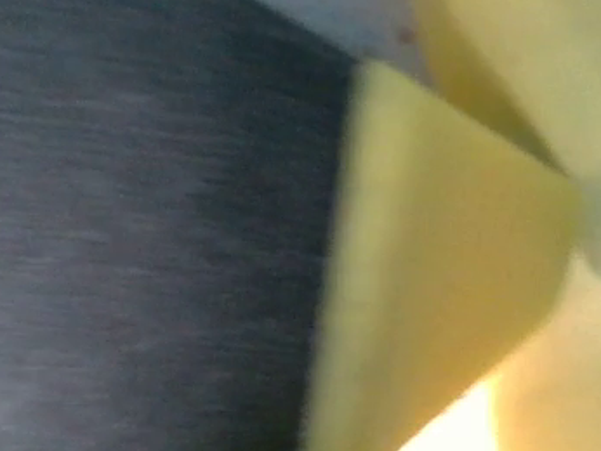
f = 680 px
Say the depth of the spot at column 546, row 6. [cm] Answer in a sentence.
From where the picture was taken, the spot at column 546, row 6 is about 8.5 cm away.
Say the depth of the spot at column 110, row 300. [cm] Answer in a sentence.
From where the picture was taken, the spot at column 110, row 300 is about 4.6 cm away.
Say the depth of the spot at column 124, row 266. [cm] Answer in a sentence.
From where the picture was taken, the spot at column 124, row 266 is about 4.5 cm away.
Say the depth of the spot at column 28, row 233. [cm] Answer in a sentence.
From where the picture was taken, the spot at column 28, row 233 is about 4.4 cm away.
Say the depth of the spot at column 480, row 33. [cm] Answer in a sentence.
From where the picture was taken, the spot at column 480, row 33 is about 9.2 cm away.
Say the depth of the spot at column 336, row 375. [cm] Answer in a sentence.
From where the picture was taken, the spot at column 336, row 375 is about 5.0 cm away.
